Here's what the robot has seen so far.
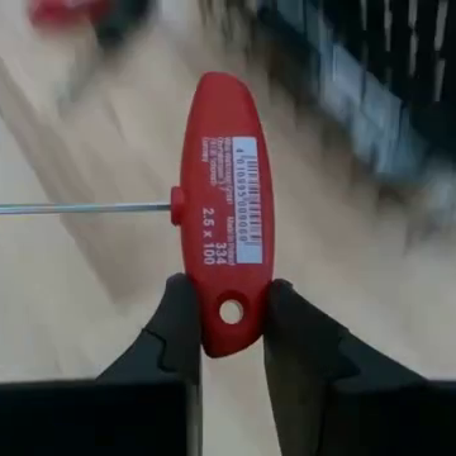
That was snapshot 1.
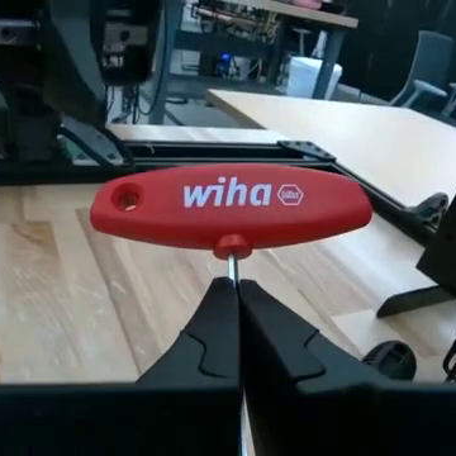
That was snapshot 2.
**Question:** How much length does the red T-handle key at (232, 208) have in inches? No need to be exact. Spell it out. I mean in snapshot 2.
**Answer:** Three inches.

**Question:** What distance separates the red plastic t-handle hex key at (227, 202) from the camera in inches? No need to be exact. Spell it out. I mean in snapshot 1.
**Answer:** Four inches.

